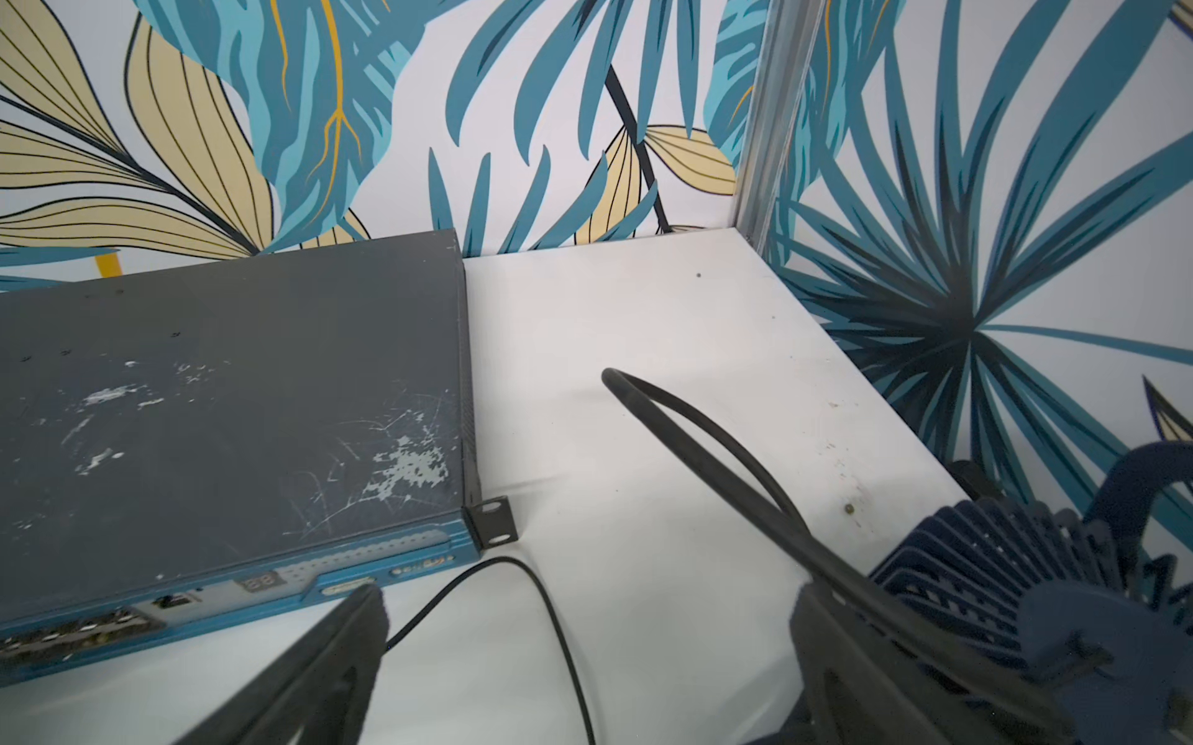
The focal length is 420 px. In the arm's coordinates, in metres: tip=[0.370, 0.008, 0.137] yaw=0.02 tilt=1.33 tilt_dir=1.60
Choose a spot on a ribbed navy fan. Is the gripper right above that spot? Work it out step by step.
Ribbed navy fan: at (1000, 582)
Spot straight below the gripper: (598, 736)
Error right in the picture: about 0.147 m
Error up in the picture: about 0.030 m
Picture right, in the arm's axes = (cos(yaw), sin(yaw)) = (cos(0.02), sin(0.02)) = (1.000, 0.020)
Picture up, in the arm's axes = (-sin(yaw), cos(yaw)) = (-0.020, 1.000)
Move = error right * picture right + error up * picture up = 0.147 * (1.000, 0.020) + 0.030 * (-0.020, 1.000) = (0.146, 0.033) m
Target = tip + move = (0.370, 0.008) + (0.146, 0.033) = (0.516, 0.041) m
Distance to move = sqrt(0.146^2 + 0.033^2) = 0.150 m
Lined up (within 0.02 m)? 0.150 >= 0.02, so no
